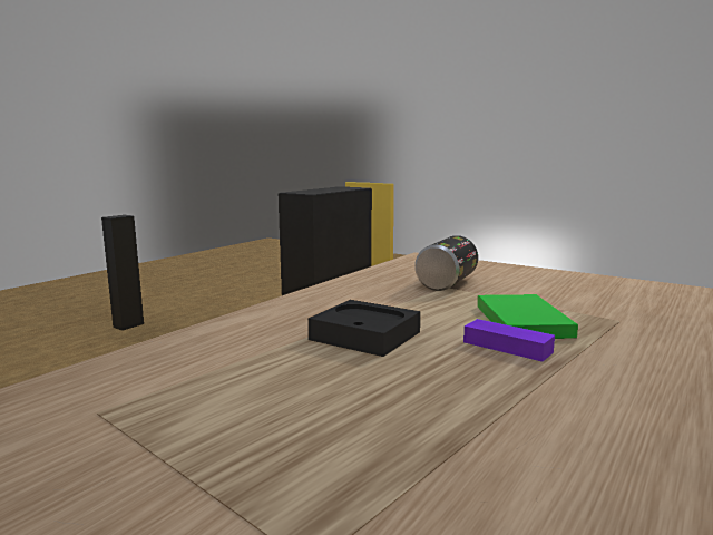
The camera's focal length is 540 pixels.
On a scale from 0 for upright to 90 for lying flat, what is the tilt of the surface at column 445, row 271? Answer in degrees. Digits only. 0
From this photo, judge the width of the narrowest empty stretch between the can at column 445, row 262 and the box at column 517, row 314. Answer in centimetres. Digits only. 7.5
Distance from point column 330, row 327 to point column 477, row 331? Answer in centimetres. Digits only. 16.8
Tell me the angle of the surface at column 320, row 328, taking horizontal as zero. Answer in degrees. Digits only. 90
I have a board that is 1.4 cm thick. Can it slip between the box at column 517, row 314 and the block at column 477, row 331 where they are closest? No
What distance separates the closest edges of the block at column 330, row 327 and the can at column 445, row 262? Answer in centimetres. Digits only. 18.6
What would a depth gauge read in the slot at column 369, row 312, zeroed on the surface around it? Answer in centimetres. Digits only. 0.6
